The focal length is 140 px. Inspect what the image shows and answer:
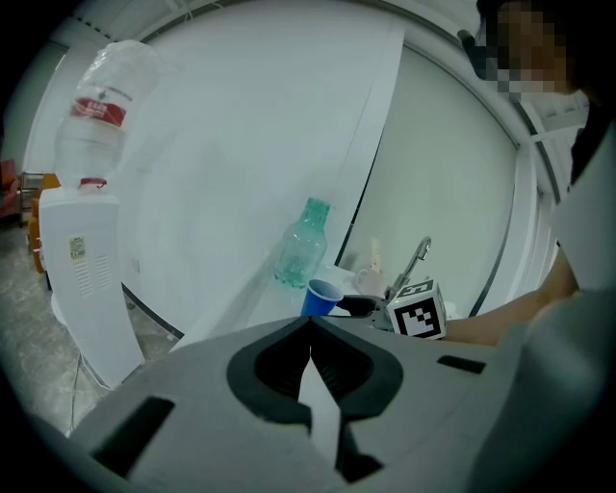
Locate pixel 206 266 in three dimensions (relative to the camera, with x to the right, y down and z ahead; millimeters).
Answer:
(-450, 90, 561)

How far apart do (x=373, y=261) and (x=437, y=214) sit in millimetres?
538

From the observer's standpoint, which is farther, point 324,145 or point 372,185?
point 372,185

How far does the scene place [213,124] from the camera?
0.449m

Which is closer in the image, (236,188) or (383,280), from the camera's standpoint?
(383,280)

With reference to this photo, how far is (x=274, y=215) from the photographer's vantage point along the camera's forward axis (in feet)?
1.671

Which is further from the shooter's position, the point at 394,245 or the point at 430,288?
the point at 394,245

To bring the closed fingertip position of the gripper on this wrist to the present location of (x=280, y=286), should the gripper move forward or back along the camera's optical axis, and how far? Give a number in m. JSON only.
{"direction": "forward", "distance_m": 0.255}

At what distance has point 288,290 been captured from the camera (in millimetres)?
363

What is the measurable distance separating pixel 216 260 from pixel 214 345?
599 millimetres

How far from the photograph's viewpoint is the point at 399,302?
15.8cm

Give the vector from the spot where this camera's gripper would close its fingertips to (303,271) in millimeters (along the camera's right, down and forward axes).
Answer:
(-22, 15, 275)

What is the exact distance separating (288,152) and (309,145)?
7.9 centimetres

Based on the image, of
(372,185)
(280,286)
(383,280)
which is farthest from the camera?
(372,185)

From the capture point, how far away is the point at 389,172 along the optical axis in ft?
1.952

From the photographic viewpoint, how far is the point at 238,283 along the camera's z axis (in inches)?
10.91

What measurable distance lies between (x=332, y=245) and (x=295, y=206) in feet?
0.628

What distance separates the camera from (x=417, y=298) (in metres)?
0.147

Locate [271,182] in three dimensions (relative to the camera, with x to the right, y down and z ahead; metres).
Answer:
(-0.132, -0.227, 0.489)

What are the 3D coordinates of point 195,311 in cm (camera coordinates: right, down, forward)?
(-59.4, 34.7, 61.4)

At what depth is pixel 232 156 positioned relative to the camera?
47.5cm

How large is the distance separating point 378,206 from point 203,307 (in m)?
0.983

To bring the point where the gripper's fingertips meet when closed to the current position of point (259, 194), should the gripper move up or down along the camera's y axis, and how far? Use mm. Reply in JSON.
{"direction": "up", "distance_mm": 239}

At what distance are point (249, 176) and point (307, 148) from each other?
0.766 ft

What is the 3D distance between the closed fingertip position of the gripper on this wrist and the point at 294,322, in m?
0.024

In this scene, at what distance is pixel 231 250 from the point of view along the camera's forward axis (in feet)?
1.775

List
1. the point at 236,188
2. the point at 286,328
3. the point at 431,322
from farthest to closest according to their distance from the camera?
the point at 236,188 → the point at 431,322 → the point at 286,328
